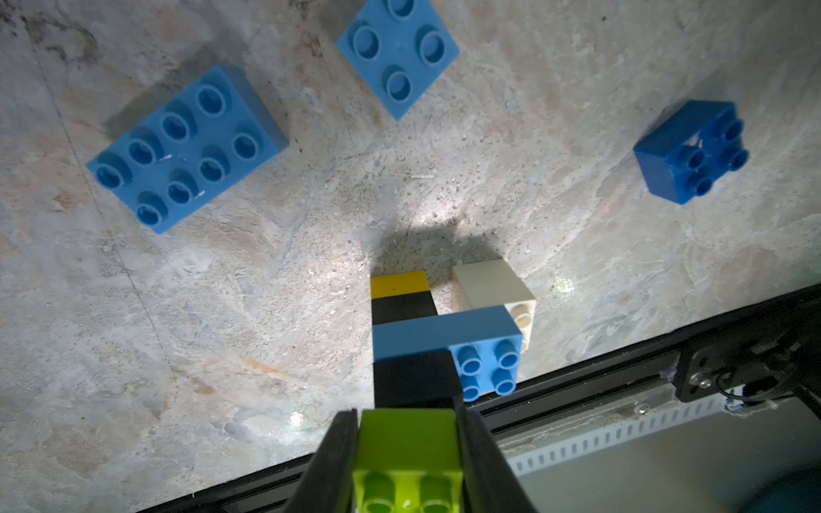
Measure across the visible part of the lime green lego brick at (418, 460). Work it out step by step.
Actual span ≈ 2.6 cm
Endpoints: (355, 460), (460, 460)
Apparent span = 460 − 355 = 105 px
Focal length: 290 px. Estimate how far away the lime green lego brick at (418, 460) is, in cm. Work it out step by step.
Depth = focal length × actual span ÷ apparent span = 290 × 2.6 ÷ 105 = 7.2 cm
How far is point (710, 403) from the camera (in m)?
0.270
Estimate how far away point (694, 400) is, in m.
0.251
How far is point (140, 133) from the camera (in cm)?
10.3
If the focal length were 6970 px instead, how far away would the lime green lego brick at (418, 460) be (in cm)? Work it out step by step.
Depth = focal length × actual span ÷ apparent span = 6970 × 2.6 ÷ 105 = 172.6 cm
